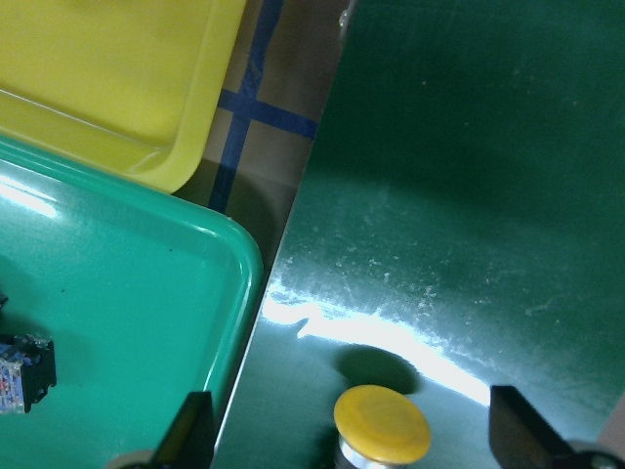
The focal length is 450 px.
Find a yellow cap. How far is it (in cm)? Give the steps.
Location: (383, 423)
Edges: (336, 402), (428, 448)
Apparent size = √((428 − 336)² + (448 − 402)²) = 103 px
Physical size ≈ 3.8 cm
Depth = focal length × physical size ÷ apparent size = 450 × 3.8 ÷ 103 = 16.6 cm
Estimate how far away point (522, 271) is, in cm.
17.2
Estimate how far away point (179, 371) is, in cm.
27.5
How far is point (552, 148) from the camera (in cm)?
16.0
